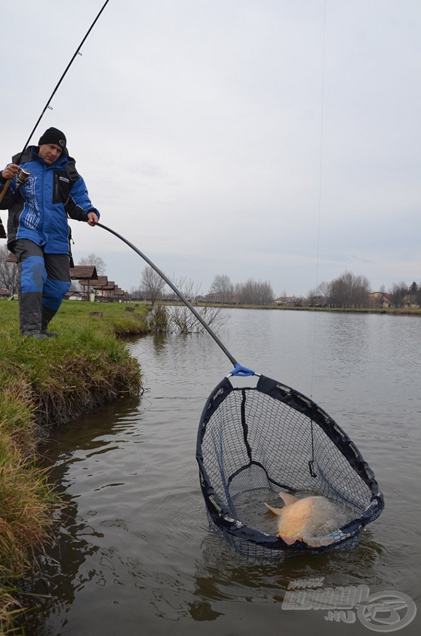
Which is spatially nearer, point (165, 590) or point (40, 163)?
point (165, 590)

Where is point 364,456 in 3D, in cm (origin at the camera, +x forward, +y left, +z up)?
(571, -185, -166)

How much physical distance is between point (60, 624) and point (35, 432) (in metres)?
3.01

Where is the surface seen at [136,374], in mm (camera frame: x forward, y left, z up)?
(8141, 1267, -960)

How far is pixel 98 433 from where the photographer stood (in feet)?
19.5

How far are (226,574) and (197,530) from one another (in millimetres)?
639

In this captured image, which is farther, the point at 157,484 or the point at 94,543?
the point at 157,484

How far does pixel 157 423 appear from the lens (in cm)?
678

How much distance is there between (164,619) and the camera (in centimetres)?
271

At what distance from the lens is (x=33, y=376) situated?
5.62 meters

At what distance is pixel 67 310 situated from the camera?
20906 millimetres

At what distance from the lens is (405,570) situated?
128 inches

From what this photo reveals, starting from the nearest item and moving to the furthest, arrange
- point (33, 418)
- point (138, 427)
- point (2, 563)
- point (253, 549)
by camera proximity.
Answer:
point (2, 563)
point (253, 549)
point (33, 418)
point (138, 427)

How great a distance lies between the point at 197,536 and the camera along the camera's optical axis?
365 cm

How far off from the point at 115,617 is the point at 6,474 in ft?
3.49

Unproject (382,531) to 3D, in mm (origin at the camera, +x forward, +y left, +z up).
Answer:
(3783, -1368, -1698)

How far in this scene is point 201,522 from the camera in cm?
390

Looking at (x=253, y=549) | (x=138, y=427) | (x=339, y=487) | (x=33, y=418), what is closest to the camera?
(x=253, y=549)

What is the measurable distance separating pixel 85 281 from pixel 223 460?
4002cm

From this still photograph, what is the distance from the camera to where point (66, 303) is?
26859 millimetres

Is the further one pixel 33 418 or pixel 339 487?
pixel 33 418

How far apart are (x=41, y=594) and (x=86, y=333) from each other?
5554 millimetres

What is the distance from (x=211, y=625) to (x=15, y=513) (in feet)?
4.17
